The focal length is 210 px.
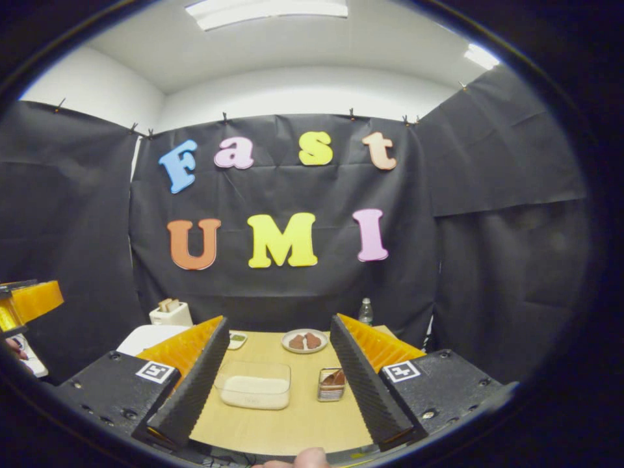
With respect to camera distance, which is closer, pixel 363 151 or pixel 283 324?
pixel 283 324

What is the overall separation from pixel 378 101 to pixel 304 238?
1428 mm

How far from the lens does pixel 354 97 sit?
131.3cm

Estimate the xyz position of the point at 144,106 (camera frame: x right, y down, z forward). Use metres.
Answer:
(-1.354, -1.301, 1.003)

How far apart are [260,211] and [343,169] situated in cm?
55.2

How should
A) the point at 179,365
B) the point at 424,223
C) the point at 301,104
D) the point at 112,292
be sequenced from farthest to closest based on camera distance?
the point at 301,104 → the point at 424,223 → the point at 112,292 → the point at 179,365

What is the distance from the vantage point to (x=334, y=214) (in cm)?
112.9

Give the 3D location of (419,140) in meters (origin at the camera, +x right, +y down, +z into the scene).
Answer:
(0.827, -0.772, 1.243)

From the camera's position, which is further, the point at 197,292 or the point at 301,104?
the point at 301,104

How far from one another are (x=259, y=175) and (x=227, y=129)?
0.46m

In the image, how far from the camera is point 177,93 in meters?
1.25

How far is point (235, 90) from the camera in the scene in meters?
1.32

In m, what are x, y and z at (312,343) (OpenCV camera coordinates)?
(0.020, 0.533, 0.789)

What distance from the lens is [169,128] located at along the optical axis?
101.8 centimetres

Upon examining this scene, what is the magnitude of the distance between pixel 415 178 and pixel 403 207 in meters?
0.25

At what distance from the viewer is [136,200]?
86.1 centimetres

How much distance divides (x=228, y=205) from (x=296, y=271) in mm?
544

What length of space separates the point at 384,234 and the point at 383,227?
0.04m

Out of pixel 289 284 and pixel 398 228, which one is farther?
pixel 398 228

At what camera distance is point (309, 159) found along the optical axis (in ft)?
3.78

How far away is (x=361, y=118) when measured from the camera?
1.26 m

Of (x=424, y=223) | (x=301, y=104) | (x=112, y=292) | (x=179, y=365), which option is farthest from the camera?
(x=301, y=104)

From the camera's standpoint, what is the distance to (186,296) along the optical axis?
949mm
